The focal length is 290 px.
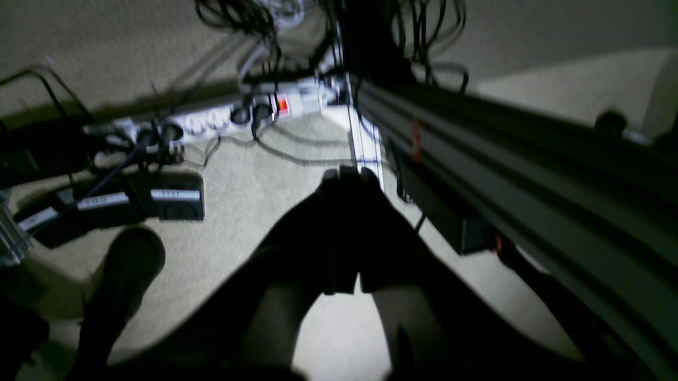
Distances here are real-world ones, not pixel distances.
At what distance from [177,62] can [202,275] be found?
64.3 cm

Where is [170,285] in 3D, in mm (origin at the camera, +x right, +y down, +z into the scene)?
(-566, 299, 932)

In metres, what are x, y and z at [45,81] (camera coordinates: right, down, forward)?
(-0.653, -0.244, 0.613)

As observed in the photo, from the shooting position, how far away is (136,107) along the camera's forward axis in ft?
2.189

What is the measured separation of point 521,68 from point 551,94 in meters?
0.154

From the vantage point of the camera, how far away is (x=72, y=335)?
921 mm

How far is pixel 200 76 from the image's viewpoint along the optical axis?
66.3cm

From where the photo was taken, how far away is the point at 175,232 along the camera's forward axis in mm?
851

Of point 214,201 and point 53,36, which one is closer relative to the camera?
point 53,36

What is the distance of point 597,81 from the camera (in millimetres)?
906

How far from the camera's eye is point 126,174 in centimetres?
70.5

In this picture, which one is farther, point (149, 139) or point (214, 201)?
point (214, 201)

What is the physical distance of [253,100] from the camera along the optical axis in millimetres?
552

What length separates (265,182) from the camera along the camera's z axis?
33.25 inches

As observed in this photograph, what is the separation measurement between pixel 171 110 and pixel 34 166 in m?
0.309

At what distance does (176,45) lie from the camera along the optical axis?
0.628 m

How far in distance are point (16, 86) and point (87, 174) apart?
224mm

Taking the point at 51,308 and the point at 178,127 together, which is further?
the point at 51,308

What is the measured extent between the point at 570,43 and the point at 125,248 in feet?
4.594

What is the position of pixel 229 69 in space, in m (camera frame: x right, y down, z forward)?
(-0.266, -0.288, 0.663)

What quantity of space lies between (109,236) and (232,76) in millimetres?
573
